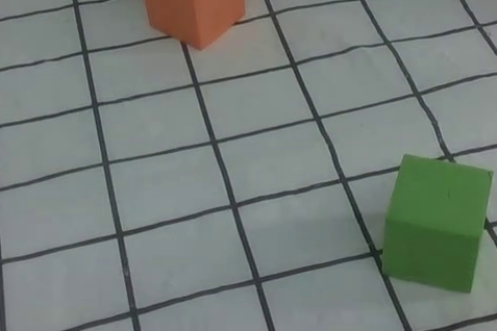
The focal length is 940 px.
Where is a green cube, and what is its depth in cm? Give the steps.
Location: (439, 199)
Edge pixels: (422, 282), (447, 161)
Apparent span = sqrt((447 - 422)^2 + (282 - 161)^2) = 124 px
Real span: about 4.6 cm
Depth = focal length * real span / apparent span = 940 * 4.6 / 124 = 34.9 cm
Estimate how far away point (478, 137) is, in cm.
41.3
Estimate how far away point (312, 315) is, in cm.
35.1
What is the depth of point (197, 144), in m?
0.419
